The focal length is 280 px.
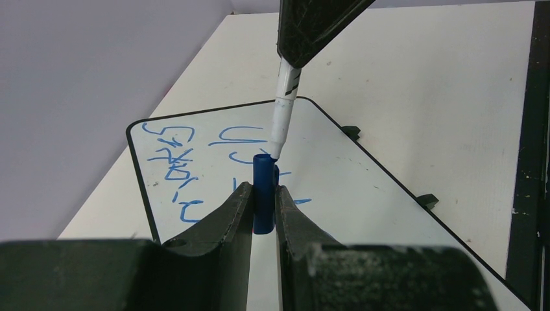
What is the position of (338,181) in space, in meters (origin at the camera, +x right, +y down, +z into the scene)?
(0.082, 0.028, 0.352)

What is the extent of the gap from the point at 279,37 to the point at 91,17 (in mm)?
586

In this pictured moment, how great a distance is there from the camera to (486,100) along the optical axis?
41.8 centimetres

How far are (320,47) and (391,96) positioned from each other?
412 mm

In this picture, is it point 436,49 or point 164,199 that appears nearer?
point 164,199

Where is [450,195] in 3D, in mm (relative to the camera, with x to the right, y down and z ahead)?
(232, 48, 364)

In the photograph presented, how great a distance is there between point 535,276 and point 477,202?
0.300 feet

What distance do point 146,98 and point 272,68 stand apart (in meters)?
0.311

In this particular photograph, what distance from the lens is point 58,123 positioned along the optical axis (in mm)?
525

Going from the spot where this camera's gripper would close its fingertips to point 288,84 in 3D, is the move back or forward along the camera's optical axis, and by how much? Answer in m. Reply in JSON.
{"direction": "back", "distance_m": 0.027}

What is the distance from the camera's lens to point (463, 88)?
17.37 inches

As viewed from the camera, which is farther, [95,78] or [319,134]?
[95,78]

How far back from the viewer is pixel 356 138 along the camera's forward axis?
17.72 inches

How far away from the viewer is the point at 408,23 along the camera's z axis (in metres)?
0.559

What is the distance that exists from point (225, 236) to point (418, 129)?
1.400 feet

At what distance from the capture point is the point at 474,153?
38.3 centimetres

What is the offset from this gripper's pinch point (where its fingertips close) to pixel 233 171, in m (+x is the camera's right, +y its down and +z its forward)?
(-0.043, -0.002, 0.188)

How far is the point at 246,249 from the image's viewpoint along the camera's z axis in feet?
0.378

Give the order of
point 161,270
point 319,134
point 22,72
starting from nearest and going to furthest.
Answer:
point 161,270 → point 319,134 → point 22,72

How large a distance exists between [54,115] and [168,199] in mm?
391

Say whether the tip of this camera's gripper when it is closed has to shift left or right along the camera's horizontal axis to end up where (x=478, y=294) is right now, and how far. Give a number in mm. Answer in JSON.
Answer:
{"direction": "right", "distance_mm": 28}

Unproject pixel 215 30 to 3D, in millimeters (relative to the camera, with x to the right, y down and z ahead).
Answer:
(-169, -374, 809)

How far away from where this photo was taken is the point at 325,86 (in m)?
0.539

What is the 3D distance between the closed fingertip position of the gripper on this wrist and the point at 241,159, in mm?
210

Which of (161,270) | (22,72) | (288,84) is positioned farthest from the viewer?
(22,72)

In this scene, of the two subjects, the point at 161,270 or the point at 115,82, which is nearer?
the point at 161,270

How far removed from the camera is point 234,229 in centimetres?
8.7
